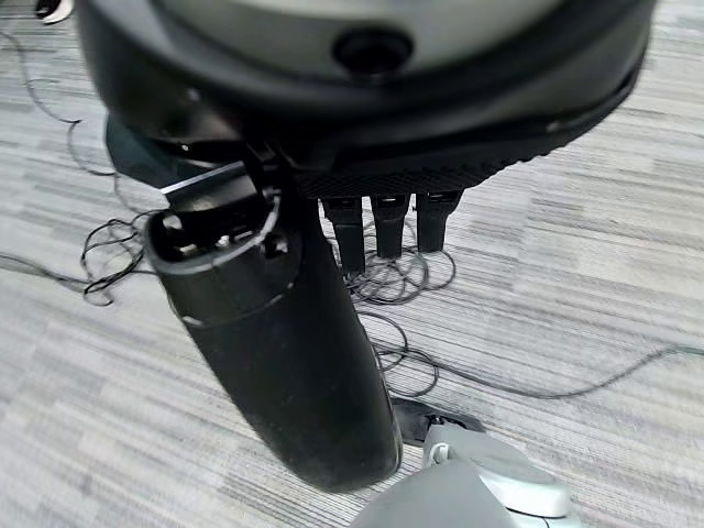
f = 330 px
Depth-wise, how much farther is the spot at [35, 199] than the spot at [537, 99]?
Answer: 95.4 cm
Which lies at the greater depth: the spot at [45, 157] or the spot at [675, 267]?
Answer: the spot at [45, 157]
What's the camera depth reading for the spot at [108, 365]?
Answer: 77.8 cm
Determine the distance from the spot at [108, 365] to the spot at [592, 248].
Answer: 108.5 cm
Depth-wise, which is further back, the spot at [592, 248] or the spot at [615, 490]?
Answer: the spot at [592, 248]
